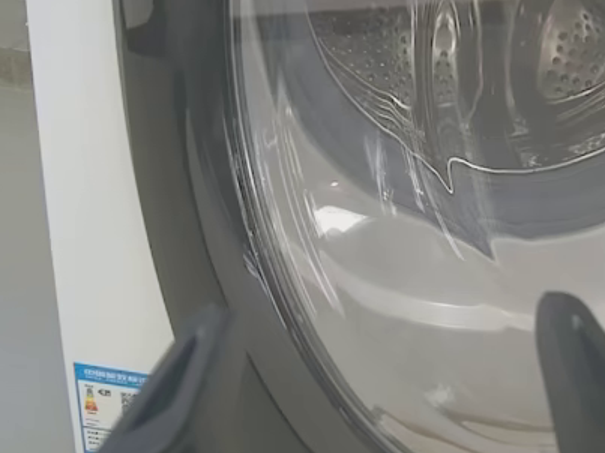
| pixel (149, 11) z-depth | 38.7 centimetres |
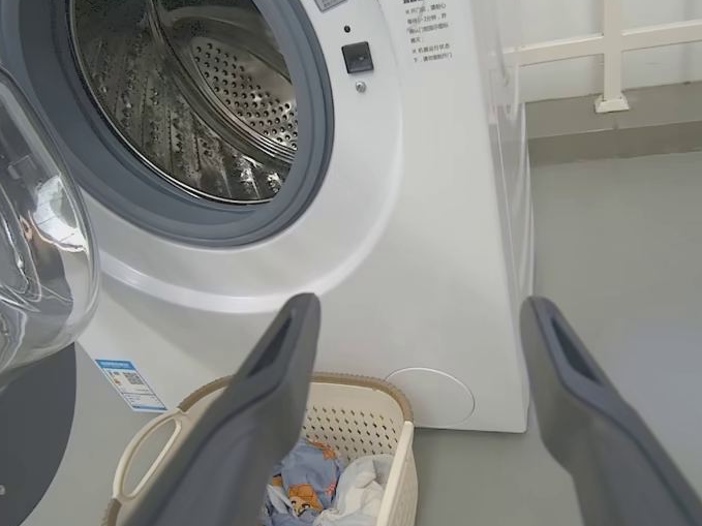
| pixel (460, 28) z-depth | 32.4 centimetres |
